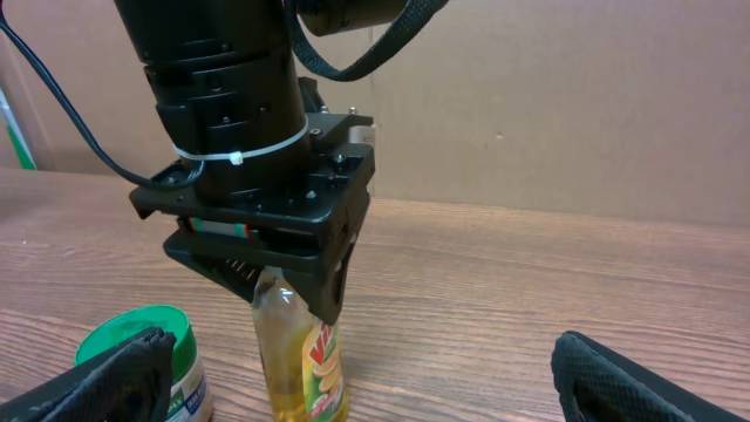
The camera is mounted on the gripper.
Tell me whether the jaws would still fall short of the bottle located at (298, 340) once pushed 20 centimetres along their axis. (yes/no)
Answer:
no
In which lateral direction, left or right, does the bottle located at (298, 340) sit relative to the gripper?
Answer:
left
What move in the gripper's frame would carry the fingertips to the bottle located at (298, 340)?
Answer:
4.3 centimetres left, 8.8 centimetres down and 9.5 centimetres forward
